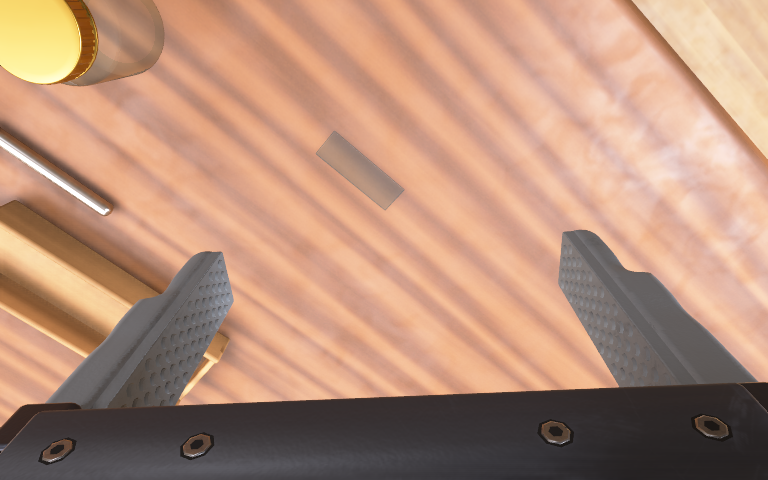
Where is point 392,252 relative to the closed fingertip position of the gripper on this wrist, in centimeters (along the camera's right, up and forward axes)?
(0.5, -0.2, 26.8)

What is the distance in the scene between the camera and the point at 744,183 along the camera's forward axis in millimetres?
399

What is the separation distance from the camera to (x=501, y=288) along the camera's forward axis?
0.445m

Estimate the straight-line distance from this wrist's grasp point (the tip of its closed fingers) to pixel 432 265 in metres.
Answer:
0.276

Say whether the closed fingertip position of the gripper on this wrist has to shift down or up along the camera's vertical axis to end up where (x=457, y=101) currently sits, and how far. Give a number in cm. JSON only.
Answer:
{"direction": "up", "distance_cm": 11.6}

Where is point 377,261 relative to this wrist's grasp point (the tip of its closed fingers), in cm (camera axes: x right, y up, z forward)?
(-0.8, -1.0, 27.2)

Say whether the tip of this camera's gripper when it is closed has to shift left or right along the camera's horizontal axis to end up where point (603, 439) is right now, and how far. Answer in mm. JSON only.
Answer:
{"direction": "right", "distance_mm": 27}

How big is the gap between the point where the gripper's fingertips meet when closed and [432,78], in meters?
0.247

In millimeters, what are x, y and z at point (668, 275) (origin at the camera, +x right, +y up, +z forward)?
(255, -32, 436)

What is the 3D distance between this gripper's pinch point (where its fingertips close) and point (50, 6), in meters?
0.247

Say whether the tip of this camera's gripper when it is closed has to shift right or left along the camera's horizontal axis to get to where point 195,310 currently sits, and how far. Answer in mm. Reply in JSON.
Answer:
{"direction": "left", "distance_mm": 57}

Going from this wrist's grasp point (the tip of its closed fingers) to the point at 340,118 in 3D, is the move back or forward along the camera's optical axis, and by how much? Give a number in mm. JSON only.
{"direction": "forward", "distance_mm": 220}

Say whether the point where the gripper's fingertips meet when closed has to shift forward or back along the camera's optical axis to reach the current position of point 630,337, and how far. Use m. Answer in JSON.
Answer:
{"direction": "back", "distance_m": 0.052}

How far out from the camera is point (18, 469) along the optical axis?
6.8 centimetres

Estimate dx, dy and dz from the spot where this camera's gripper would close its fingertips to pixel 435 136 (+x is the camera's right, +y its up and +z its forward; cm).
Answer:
(3.9, 9.2, 22.4)

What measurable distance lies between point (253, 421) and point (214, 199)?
36.8 centimetres

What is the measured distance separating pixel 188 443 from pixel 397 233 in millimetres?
358

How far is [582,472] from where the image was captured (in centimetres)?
6.1

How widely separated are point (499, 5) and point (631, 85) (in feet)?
0.389

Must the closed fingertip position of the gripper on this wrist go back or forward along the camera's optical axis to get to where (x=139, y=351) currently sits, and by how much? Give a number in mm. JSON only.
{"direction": "back", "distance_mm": 50}
